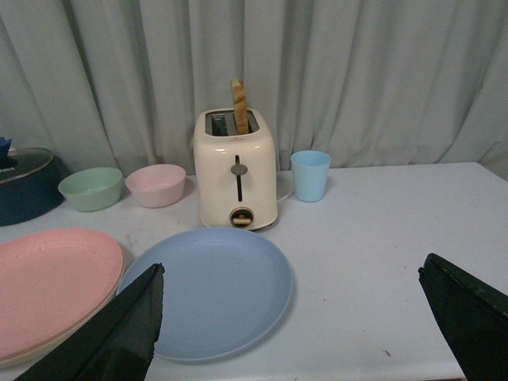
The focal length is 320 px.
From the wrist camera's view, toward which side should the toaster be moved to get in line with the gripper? right
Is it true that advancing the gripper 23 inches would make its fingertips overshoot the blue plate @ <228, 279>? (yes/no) Yes.
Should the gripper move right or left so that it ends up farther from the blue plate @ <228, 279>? right
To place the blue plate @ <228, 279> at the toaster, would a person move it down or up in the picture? up
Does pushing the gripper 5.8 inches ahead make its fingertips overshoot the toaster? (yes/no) No.
